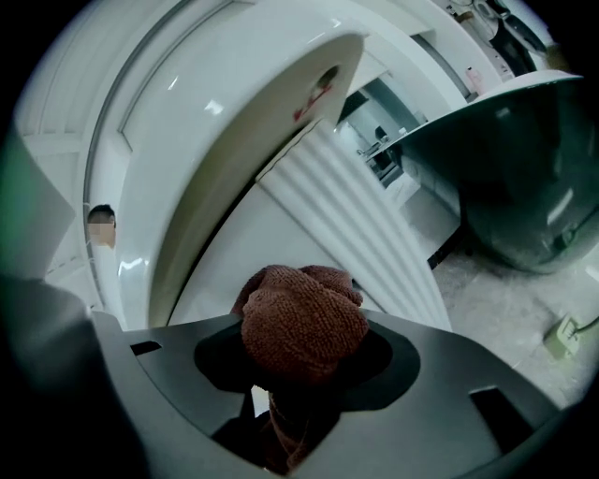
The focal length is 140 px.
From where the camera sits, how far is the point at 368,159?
1.038m

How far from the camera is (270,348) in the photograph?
5.5 centimetres

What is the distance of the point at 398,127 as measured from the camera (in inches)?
30.04

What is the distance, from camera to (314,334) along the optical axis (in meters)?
0.057

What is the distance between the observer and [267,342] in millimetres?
55

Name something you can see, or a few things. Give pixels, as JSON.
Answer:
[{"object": "ribbed white panel", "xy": [352, 230]}, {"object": "bunched brown cloth", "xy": [304, 322]}]

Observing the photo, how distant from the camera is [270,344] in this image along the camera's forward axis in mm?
55
